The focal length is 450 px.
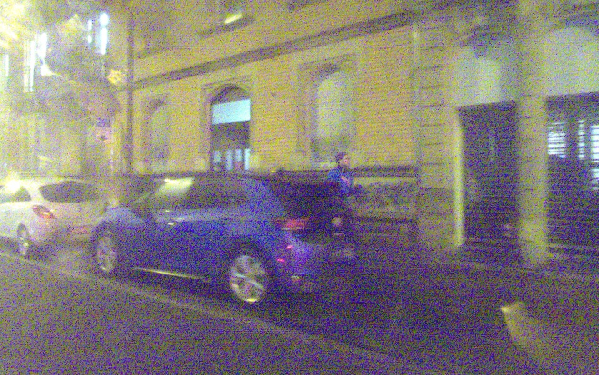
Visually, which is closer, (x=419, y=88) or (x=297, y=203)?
(x=297, y=203)

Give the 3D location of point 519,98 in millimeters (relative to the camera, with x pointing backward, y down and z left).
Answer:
(-7130, -1309, -3314)

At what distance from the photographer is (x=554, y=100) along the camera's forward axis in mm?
7267

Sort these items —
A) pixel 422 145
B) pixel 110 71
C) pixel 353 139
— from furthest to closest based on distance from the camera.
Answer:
pixel 110 71 → pixel 353 139 → pixel 422 145

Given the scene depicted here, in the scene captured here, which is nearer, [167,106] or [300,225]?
[300,225]

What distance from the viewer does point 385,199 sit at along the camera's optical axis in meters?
8.21

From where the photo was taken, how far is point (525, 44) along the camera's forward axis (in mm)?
6919

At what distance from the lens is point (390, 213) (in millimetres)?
8135

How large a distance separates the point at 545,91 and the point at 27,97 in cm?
1640

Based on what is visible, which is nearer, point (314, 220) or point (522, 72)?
point (314, 220)

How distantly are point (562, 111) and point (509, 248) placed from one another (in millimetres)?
2322

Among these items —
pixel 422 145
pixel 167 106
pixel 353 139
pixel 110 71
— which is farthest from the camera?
pixel 110 71

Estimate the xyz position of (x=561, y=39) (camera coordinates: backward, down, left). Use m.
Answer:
(-6.81, -2.07, -3.77)

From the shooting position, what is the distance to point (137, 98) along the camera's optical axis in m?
12.8

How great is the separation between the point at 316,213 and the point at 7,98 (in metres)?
17.5

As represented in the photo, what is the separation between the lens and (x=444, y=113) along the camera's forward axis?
24.8ft

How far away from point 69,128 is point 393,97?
446 inches

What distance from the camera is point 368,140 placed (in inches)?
331

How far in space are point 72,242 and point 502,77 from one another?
25.9ft

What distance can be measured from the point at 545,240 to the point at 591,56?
257 cm

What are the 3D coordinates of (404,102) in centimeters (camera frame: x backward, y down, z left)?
(-800, -143, -181)

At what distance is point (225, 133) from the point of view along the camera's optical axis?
11.0m

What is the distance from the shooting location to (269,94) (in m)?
9.80
